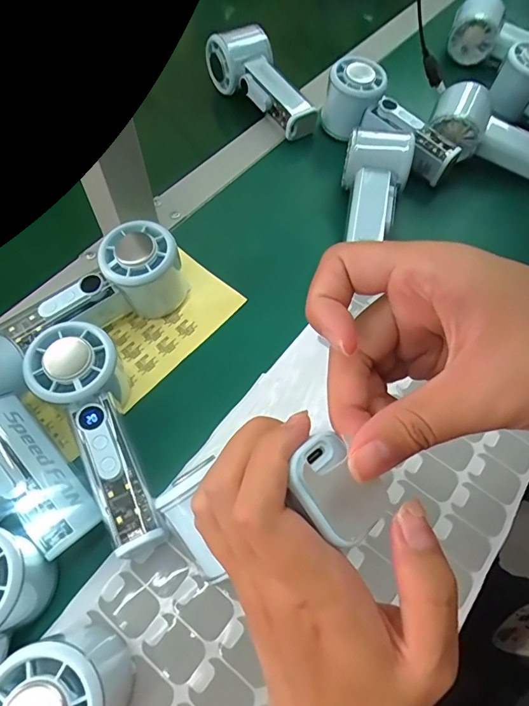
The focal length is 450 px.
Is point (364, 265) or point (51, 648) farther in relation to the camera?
point (51, 648)

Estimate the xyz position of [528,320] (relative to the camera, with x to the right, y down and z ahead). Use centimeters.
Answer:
(8.5, -1.1, 14.4)

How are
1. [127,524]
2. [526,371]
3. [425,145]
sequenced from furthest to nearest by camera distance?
[425,145]
[127,524]
[526,371]

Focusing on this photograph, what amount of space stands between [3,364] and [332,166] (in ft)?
1.207

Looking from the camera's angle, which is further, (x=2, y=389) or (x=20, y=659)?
(x=2, y=389)

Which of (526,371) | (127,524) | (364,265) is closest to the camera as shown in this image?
(526,371)

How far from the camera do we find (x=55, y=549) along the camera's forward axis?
10.41 inches

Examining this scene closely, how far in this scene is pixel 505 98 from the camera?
491 millimetres

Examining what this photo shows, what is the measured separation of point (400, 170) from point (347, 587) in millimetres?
359

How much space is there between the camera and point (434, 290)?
15.3 centimetres

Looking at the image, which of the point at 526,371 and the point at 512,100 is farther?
the point at 512,100

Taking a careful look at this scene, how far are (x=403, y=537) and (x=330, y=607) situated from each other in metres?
0.035

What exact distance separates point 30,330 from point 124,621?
0.682ft

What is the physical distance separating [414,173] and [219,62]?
248mm

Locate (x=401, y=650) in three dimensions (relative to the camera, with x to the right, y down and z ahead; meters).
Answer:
(0.048, 0.104, 0.156)

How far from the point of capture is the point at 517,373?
0.141 metres

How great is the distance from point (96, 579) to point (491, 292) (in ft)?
0.918

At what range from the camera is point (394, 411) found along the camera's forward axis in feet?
0.512

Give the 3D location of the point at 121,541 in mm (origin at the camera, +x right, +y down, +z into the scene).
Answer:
(-83, 110, 259)

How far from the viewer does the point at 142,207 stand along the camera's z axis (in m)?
0.385

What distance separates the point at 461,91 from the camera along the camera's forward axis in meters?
0.440

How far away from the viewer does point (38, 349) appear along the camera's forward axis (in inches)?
11.59

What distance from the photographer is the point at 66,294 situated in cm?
32.8
